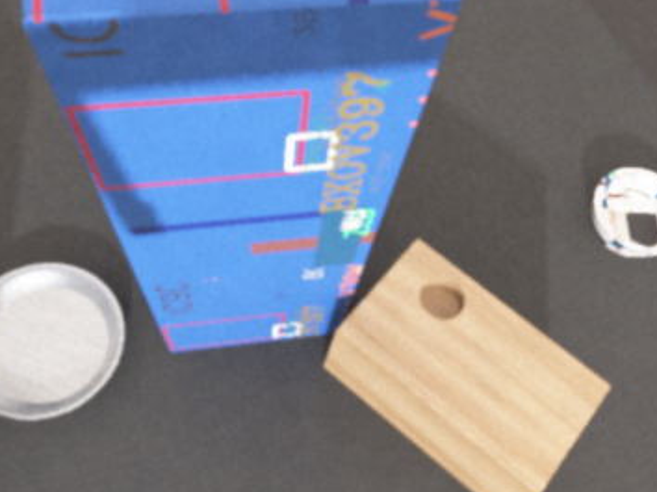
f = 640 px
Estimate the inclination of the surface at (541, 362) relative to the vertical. 90 degrees
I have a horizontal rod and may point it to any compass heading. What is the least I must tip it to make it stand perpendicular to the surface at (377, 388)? 0 degrees
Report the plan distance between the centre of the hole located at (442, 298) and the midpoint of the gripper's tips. 12.9 cm
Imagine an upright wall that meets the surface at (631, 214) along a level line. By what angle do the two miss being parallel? 90 degrees
